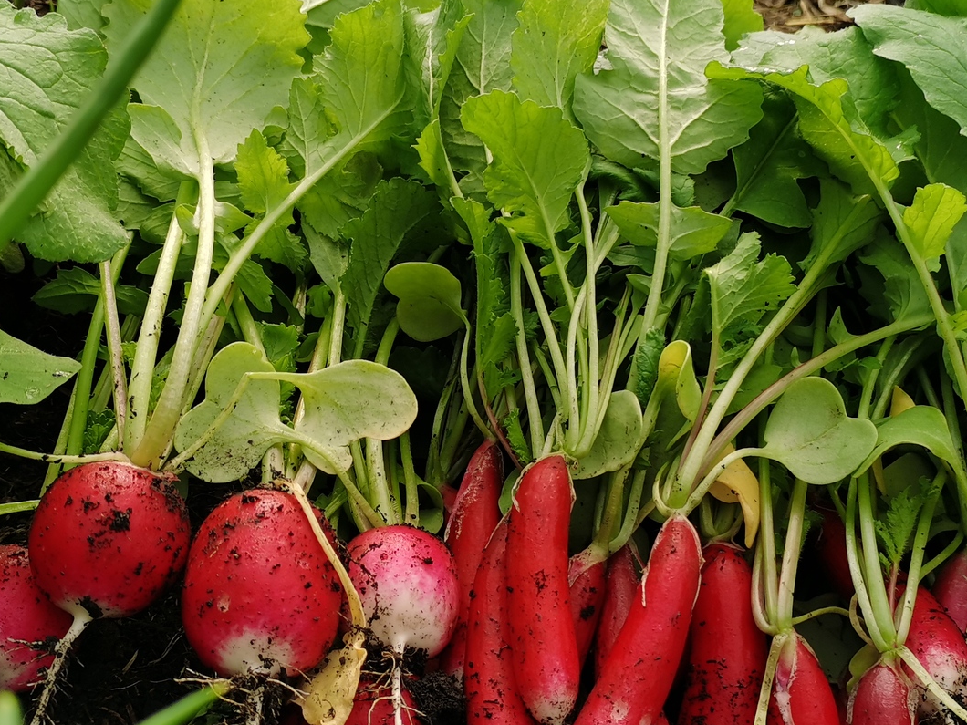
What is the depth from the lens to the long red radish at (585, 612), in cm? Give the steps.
Edge pixels: (591, 545), (581, 666)
Real size parallel to the image plane ≈ 3.1 cm
Apparent size = √((591 - 581)² + (666 - 545)²) = 121 px
Focal length ≈ 1510 px
Distance from the camera = focal length × real size / apparent size = 1510 × 3.1 / 121 = 38.7 cm
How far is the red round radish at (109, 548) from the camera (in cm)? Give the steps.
Edge pixels: (29, 537), (190, 537)
Real size parallel to the image plane ≈ 3.8 cm
Apparent size = 190 - 29 = 161 px
Distance from the camera = focal length × real size / apparent size = 1510 × 3.8 / 161 = 35.6 cm
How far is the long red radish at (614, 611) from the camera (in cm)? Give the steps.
Edge pixels: (617, 551), (595, 678)
Real size parallel to the image plane ≈ 3.3 cm
Apparent size = √((617 - 595)² + (678 - 551)²) = 129 px
Distance from the camera = focal length × real size / apparent size = 1510 × 3.3 / 129 = 38.6 cm
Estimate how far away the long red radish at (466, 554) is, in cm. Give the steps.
Edge pixels: (490, 442), (439, 669)
Real size parallel to the image plane ≈ 6.1 cm
Apparent size = √((490 - 439)² + (669 - 442)²) = 233 px
Distance from the camera = focal length × real size / apparent size = 1510 × 6.1 / 233 = 39.5 cm
